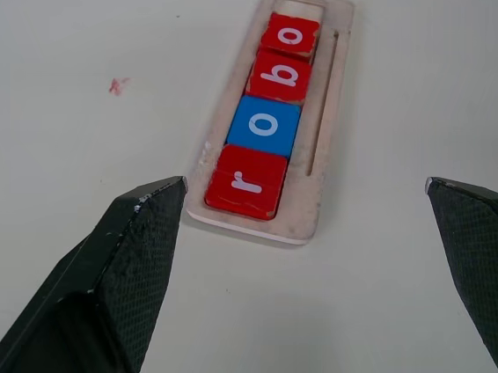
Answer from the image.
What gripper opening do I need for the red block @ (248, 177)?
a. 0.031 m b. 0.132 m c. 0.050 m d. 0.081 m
a.
